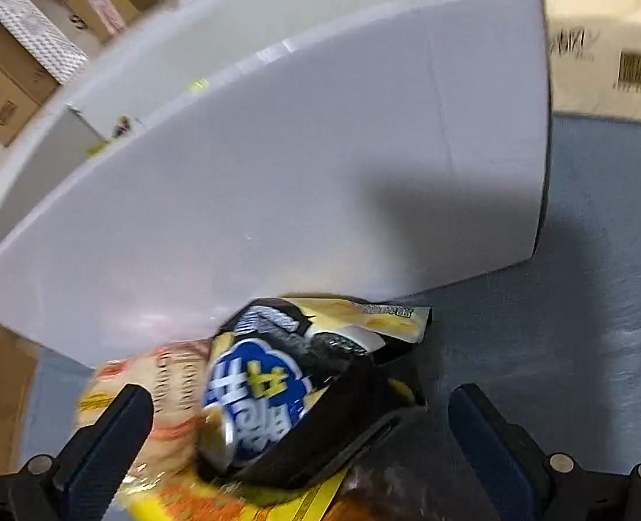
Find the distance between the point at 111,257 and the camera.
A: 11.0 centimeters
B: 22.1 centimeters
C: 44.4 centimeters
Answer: A
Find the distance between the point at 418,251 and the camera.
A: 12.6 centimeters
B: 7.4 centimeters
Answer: A
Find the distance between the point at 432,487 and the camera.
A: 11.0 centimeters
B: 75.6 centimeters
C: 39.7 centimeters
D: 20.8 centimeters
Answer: A
